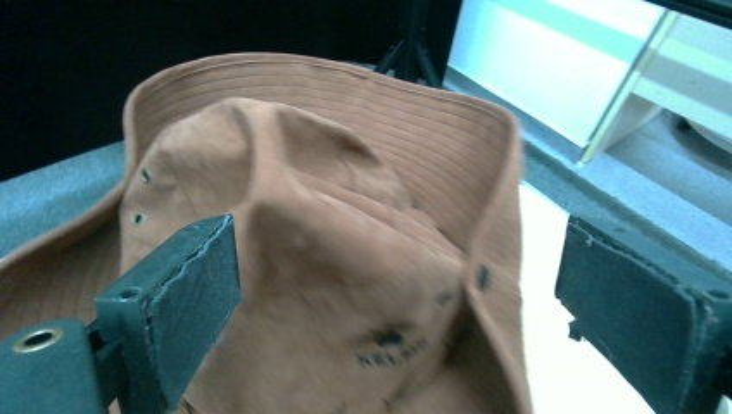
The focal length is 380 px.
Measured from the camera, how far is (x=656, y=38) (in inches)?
42.60

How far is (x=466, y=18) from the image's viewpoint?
4.878ft

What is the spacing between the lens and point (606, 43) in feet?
3.864

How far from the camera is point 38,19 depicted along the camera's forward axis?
36.33 inches

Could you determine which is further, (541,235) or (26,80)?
(26,80)

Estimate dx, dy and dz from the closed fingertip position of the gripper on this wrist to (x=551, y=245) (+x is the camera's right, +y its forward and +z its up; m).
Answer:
(0.238, 0.384, -0.046)

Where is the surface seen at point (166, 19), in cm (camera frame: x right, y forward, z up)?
(-57.1, 107.0, 53.7)

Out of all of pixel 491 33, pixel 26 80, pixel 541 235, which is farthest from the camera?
pixel 491 33

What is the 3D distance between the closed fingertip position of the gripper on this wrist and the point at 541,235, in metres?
0.458

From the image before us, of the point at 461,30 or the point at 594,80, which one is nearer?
the point at 594,80

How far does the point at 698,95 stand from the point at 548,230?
0.977m

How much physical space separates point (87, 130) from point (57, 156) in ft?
0.422

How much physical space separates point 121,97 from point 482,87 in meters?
1.354

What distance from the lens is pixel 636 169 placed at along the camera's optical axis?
139.4 centimetres

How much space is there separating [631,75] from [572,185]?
40.4cm

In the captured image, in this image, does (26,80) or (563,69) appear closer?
(26,80)

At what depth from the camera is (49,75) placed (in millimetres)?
1010

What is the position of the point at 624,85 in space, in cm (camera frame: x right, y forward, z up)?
(83.5, 120.2, 39.2)

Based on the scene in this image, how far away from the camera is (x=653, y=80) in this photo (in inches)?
45.11

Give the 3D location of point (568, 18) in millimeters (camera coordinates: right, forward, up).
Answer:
(663, 1214, 615)

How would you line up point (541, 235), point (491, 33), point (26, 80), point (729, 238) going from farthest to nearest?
1. point (491, 33)
2. point (729, 238)
3. point (26, 80)
4. point (541, 235)

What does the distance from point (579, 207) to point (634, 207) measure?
0.555 ft

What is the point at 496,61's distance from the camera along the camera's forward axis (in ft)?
4.914

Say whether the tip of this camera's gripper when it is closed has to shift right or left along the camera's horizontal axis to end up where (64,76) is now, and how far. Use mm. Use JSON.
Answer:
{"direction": "left", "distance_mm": 845}

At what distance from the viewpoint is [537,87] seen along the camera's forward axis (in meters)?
1.429

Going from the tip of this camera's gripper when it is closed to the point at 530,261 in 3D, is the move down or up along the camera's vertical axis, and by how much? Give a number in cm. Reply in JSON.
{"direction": "down", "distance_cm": 6.4}

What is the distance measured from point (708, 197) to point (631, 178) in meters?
0.246
